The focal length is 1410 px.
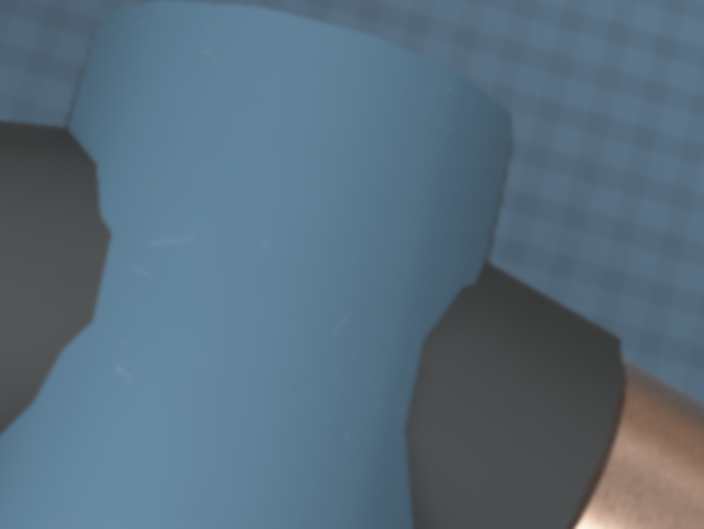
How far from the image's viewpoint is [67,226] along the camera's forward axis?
26.1 cm

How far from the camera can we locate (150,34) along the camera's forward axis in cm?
27.1

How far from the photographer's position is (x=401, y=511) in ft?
0.883

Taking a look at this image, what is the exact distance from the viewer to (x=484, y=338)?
277mm

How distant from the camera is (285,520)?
251 mm
